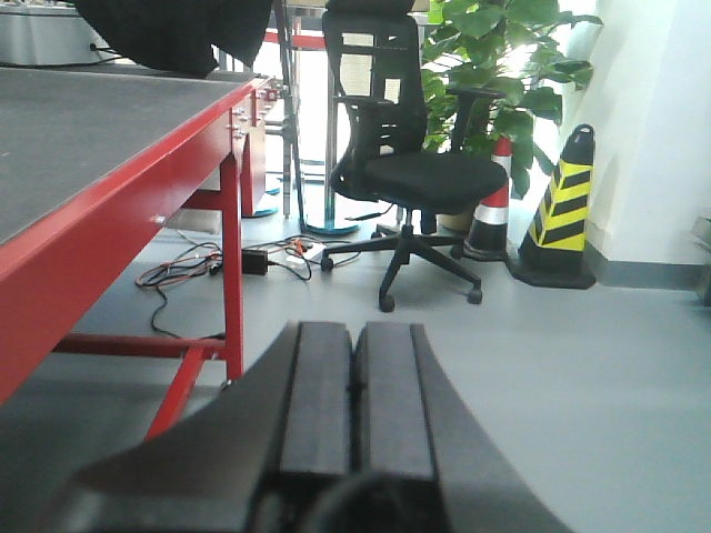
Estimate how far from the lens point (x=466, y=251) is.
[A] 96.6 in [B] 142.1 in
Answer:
[A] 96.6 in
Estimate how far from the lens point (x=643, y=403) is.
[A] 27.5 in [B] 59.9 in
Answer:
[B] 59.9 in
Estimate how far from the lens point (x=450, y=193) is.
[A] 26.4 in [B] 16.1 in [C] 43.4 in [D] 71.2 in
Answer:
[D] 71.2 in
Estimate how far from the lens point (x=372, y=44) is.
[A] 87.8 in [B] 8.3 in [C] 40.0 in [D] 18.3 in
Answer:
[A] 87.8 in
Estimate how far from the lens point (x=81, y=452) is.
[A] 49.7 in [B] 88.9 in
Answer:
[A] 49.7 in
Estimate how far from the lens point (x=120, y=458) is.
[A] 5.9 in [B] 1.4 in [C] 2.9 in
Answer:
[C] 2.9 in
